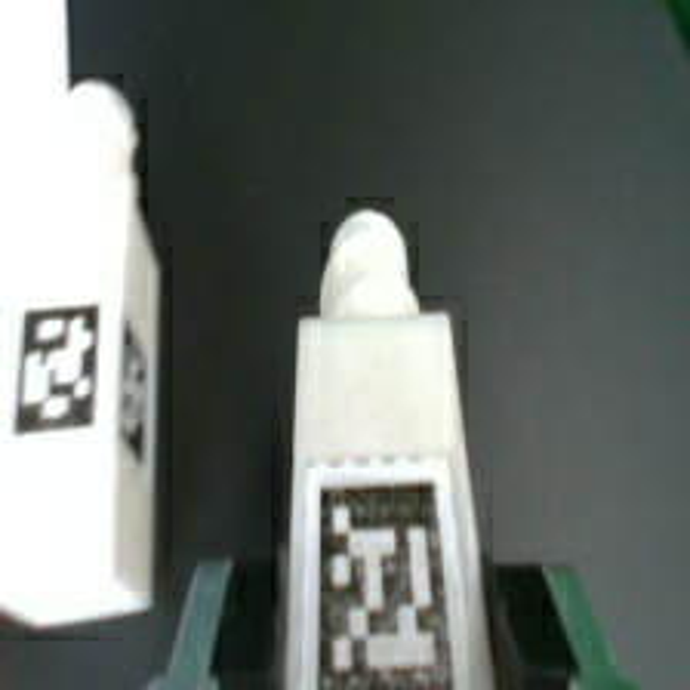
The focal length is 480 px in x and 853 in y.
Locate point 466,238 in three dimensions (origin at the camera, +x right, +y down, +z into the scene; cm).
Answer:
(4.3, -2.1, 17.8)

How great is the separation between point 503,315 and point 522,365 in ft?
0.038

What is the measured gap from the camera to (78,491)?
0.109 meters

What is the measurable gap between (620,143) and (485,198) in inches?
2.35

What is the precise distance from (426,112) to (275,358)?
8.3 centimetres

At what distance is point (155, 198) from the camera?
173mm

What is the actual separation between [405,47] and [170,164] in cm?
9.6

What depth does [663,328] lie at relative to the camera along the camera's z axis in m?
0.173

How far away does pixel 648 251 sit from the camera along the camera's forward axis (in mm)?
181

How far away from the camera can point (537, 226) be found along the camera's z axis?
0.181m

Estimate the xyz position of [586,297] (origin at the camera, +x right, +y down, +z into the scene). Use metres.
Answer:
(0.084, -0.008, 0.174)

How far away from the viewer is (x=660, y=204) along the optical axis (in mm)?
187

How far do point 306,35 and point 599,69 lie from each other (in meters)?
0.122

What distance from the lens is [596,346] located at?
0.169 m

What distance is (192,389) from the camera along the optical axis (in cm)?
15.5

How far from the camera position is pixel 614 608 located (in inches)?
5.75

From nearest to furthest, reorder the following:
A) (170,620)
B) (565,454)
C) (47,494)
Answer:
(47,494), (170,620), (565,454)

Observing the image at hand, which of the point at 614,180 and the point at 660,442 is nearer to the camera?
the point at 660,442

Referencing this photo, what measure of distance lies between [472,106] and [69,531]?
16.1 cm

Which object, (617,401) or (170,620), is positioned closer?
(170,620)

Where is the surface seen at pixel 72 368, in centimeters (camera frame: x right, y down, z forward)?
(-6.6, 0.4, 11.6)

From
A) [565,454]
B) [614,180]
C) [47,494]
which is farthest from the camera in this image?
[614,180]

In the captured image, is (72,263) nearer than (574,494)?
Yes
